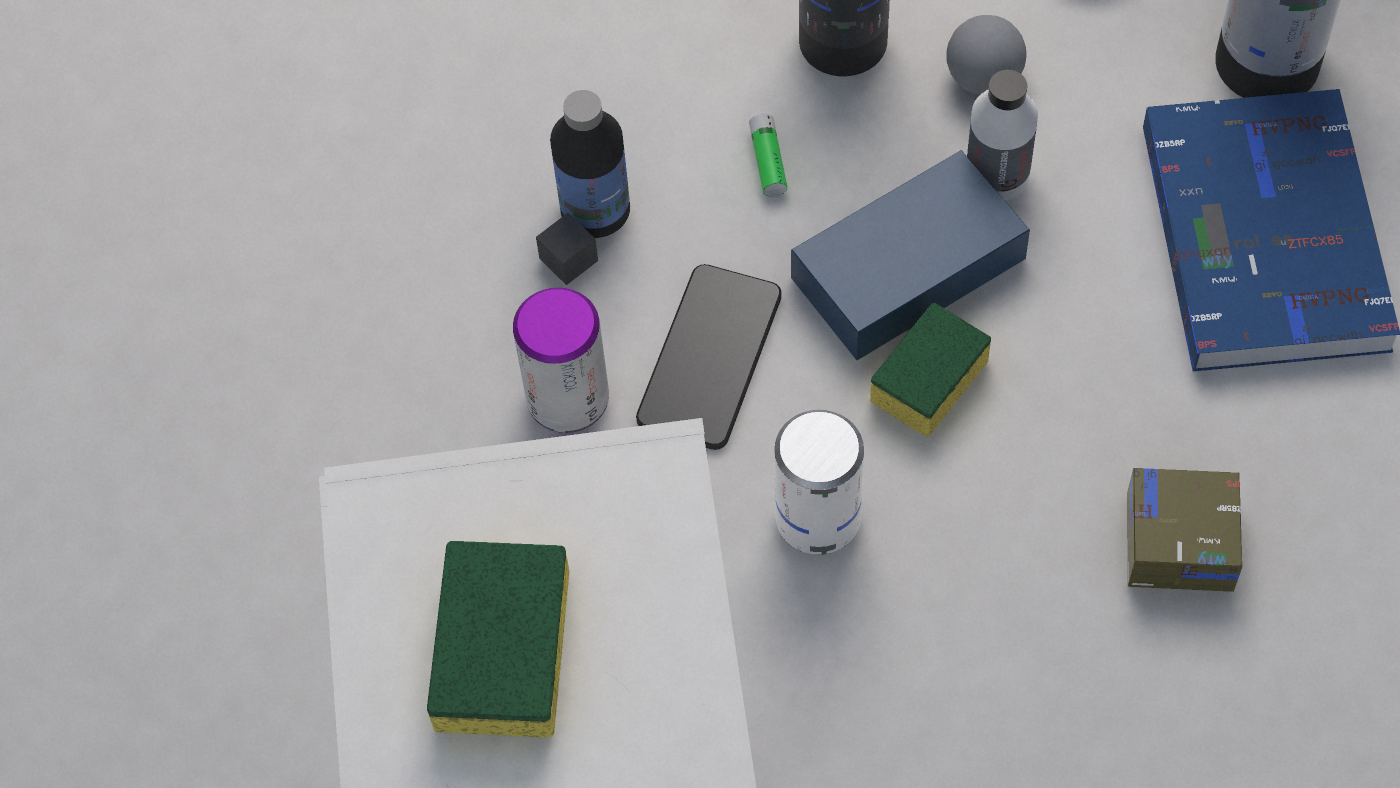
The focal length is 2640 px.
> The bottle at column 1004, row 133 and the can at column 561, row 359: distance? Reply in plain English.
Straight-line distance, the bottle at column 1004, row 133 to the can at column 561, row 359: 1.3 ft.
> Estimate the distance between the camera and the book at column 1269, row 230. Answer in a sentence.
The book at column 1269, row 230 has a depth from the camera of 7.0 ft.
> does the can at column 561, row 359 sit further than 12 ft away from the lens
No.
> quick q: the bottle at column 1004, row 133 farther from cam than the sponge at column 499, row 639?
Yes.
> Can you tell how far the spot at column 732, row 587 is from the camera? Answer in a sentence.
The camera sees the spot at column 732, row 587 at a depth of 6.6 ft.
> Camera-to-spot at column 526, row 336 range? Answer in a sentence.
From the lens, the spot at column 526, row 336 is about 6.5 ft away.
